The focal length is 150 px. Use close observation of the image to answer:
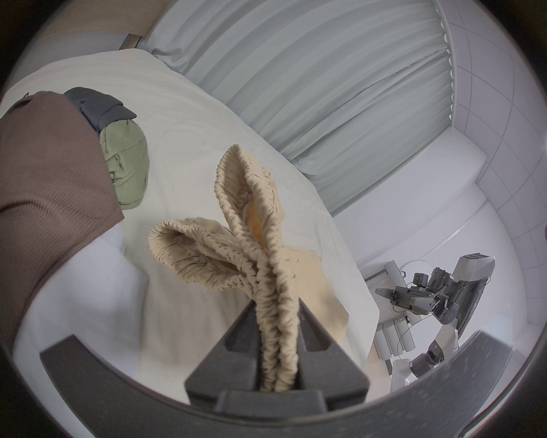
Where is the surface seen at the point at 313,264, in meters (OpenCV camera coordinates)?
(0.117, 0.131, 0.412)

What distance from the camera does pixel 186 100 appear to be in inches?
16.41

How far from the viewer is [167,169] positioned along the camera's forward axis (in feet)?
0.721

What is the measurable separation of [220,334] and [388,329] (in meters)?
2.538

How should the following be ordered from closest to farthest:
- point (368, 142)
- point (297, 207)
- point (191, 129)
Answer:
1. point (191, 129)
2. point (297, 207)
3. point (368, 142)

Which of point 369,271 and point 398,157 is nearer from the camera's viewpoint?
point 398,157

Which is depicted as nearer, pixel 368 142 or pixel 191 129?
pixel 191 129

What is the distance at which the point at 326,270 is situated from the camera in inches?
19.26

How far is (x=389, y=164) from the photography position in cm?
161.0

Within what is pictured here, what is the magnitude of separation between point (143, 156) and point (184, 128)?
0.219 meters

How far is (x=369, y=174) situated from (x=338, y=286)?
1.772 metres

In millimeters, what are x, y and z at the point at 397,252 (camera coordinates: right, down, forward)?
(1844, 489, 1782)

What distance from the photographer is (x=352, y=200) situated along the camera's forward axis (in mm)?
2071

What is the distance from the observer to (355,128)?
1.150 metres

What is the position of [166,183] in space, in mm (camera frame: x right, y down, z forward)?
(-174, -58, 204)

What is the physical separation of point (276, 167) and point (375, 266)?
2.185 meters

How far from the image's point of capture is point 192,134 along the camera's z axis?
33.2 cm

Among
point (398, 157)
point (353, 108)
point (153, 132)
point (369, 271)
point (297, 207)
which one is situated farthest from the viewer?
point (369, 271)

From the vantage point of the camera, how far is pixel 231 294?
19.4 centimetres

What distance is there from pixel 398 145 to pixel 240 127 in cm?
187.9

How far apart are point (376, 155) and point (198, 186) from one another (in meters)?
1.948

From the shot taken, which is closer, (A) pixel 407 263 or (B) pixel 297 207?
(B) pixel 297 207

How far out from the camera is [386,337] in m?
1.398
